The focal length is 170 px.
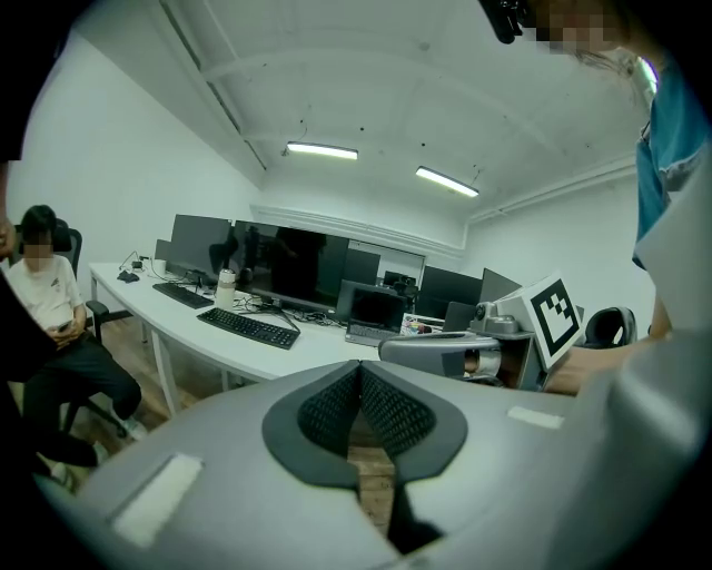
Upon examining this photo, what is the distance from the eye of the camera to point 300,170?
3.40m

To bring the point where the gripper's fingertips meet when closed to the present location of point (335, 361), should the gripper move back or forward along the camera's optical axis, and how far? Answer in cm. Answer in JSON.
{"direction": "forward", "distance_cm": 43.7}

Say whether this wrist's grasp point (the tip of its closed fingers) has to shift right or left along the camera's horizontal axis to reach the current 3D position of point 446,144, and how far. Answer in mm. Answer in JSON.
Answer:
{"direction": "right", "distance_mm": 1414}

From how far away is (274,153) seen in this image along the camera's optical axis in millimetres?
2982

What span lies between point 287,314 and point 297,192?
352.5 centimetres

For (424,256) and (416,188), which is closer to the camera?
(416,188)

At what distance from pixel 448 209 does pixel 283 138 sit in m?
3.86

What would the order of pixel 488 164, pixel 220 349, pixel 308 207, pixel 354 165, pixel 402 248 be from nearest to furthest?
pixel 220 349, pixel 488 164, pixel 354 165, pixel 308 207, pixel 402 248

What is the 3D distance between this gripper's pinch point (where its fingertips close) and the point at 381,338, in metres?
0.74

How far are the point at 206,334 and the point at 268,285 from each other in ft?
1.20

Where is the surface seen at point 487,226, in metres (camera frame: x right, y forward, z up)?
(2.768, 2.957, 1.169)

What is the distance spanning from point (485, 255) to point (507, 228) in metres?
0.70

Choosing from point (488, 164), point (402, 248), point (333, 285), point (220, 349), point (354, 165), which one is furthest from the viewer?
point (402, 248)

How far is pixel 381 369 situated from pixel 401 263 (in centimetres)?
411.7

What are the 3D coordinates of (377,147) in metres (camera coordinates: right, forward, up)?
(0.358, 2.528, 2.400)

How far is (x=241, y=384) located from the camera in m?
1.03

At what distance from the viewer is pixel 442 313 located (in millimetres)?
1151

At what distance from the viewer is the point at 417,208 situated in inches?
138.56

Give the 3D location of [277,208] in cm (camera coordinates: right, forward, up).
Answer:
(-169.9, 320.9, 154.7)

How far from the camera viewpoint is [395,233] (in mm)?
3425

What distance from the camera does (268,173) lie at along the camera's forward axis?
11.108ft

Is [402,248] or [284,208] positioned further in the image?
[402,248]

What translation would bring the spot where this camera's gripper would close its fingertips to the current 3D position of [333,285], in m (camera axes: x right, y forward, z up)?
(-0.120, 0.655, 0.035)

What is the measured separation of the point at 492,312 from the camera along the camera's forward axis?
15.0 cm

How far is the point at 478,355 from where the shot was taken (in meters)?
0.12

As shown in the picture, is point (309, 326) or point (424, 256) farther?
point (424, 256)

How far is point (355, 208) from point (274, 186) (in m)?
2.03
